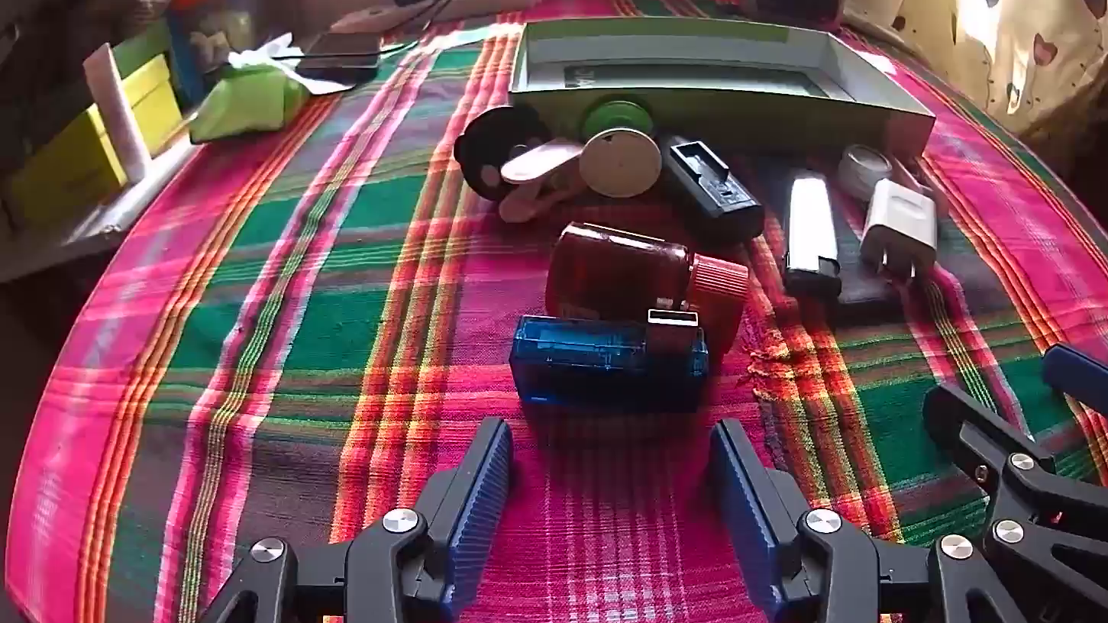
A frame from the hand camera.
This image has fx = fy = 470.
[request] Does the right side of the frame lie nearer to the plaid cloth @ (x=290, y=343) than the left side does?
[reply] no
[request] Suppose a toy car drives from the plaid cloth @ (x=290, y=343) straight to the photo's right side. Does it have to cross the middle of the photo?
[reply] yes
